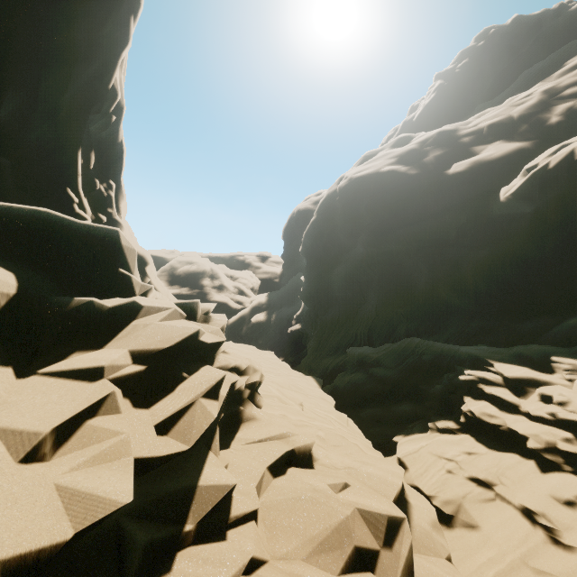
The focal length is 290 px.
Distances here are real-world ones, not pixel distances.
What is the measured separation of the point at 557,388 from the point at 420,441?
6.07 metres

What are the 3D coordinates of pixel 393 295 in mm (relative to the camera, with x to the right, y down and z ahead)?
(11212, 722, 30797)

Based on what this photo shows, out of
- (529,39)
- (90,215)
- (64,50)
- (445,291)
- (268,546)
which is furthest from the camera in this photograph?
(529,39)

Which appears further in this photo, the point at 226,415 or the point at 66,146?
the point at 66,146

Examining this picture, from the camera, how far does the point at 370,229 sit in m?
33.6

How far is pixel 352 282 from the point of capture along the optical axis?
38.3 metres

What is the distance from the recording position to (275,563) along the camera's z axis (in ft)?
10.9

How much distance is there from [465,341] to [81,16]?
26038mm

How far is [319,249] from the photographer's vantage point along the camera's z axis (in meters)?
48.3

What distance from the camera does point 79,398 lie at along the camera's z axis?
8.68 feet

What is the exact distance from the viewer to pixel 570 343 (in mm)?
14930

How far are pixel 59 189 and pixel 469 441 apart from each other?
22430mm

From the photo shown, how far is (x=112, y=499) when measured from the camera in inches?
79.4

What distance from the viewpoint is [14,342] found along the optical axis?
117 inches

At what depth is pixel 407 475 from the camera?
38.2 feet

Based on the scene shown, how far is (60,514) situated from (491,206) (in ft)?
97.4

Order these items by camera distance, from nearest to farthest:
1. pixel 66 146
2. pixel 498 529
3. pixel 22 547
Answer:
pixel 22 547, pixel 498 529, pixel 66 146

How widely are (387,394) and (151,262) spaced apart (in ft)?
73.3

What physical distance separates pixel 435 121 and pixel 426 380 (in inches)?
2077

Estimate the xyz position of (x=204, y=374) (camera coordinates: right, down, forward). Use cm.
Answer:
(-117, 120, 402)

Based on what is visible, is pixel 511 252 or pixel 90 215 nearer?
pixel 90 215

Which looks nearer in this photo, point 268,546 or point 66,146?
point 268,546

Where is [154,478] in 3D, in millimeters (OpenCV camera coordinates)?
(-1444, 2047, 3111)
